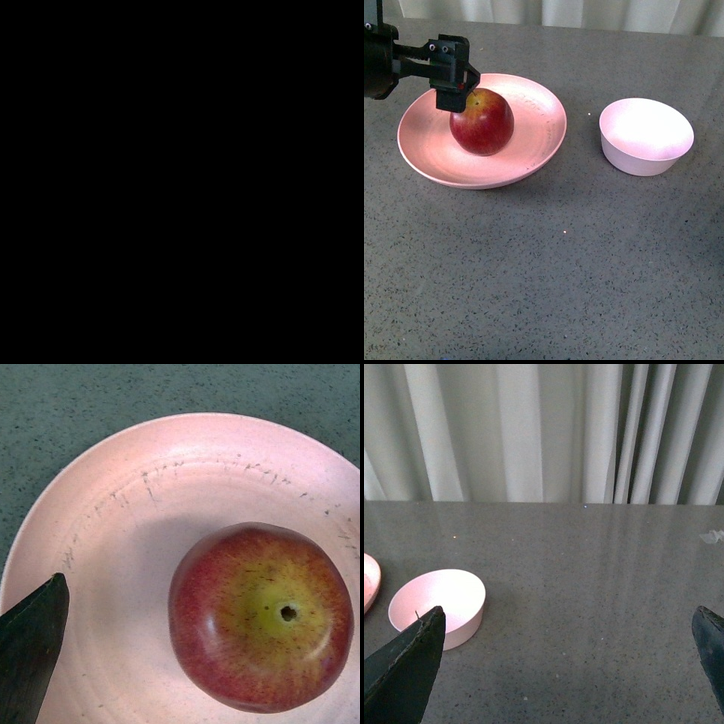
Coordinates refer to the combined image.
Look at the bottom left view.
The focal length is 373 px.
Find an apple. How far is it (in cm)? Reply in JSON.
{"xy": [259, 615], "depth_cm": 13.3}
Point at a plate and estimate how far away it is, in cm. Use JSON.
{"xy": [126, 516], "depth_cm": 22.3}
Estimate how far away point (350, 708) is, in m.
0.186
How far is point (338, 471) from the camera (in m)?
0.230
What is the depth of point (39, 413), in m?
0.261
